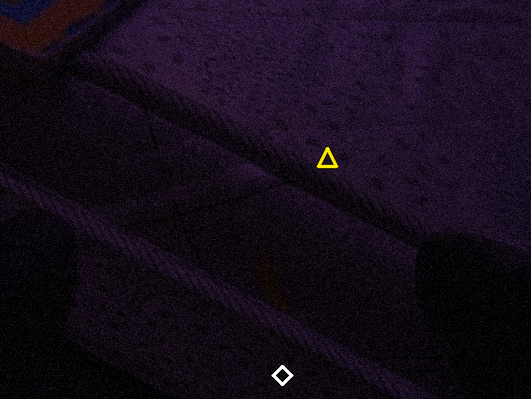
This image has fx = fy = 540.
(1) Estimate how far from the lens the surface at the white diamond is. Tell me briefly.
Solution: Close to 27.7cm.
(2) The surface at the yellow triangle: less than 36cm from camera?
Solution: yes
